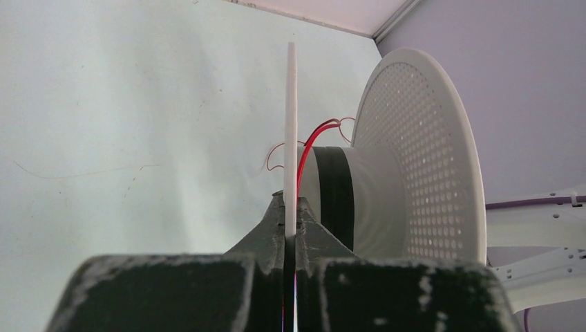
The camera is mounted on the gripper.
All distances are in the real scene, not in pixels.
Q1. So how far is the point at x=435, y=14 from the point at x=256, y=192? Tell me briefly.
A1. Close to 76.2 cm.

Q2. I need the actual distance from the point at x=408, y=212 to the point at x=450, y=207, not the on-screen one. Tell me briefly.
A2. They're about 3.5 cm apart.

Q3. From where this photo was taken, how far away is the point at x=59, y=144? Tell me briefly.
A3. The depth is 38.9 cm.

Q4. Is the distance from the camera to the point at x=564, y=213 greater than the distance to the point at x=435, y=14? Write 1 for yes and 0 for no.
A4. 0

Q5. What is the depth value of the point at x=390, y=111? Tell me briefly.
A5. 17.1 cm or so.

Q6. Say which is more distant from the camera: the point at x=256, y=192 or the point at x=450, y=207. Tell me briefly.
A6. The point at x=256, y=192 lies farther out.

